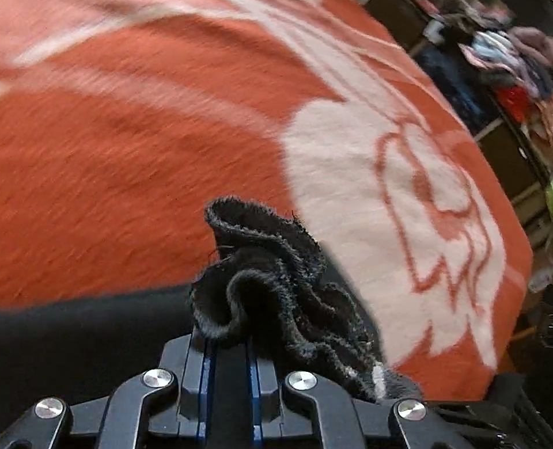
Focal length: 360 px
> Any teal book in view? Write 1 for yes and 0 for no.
0
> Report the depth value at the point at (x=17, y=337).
about 12.5 cm
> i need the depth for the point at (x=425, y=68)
about 187.9 cm
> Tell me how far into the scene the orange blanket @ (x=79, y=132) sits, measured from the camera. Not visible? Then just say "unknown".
about 22.0 cm
